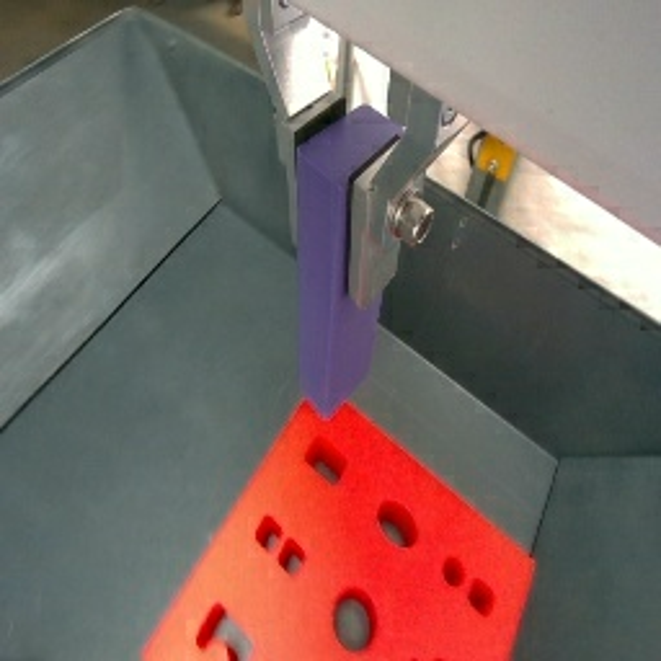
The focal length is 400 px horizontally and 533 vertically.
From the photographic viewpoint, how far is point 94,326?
0.476 m

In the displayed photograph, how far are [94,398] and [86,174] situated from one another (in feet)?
0.659

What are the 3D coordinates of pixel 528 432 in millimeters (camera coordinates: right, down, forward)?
(224, 84, 438)

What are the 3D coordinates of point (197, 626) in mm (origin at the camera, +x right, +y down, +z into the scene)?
(-98, 174, 312)

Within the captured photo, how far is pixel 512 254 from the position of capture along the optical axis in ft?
1.232

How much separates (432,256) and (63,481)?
1.370 ft

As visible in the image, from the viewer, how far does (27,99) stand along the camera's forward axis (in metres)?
0.444

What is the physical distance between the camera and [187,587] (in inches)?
12.74

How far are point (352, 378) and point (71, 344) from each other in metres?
0.398

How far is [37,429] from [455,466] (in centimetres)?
44.7

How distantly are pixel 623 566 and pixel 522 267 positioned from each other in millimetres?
205

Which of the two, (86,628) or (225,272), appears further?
(225,272)

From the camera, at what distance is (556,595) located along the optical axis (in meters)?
0.351

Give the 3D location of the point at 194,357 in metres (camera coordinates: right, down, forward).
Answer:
(-0.150, 0.024, 0.471)

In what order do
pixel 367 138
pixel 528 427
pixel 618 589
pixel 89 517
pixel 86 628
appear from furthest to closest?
pixel 528 427, pixel 89 517, pixel 86 628, pixel 618 589, pixel 367 138

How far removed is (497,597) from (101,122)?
56.7 centimetres

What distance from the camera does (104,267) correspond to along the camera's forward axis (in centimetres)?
48.3

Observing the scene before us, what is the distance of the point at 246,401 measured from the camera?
450 mm

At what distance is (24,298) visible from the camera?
1.427 ft

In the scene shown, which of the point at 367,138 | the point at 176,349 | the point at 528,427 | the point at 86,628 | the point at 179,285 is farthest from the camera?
the point at 179,285

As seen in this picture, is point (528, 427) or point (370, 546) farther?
point (528, 427)

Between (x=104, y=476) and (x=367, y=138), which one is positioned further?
(x=104, y=476)

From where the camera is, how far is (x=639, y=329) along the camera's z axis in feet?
1.097
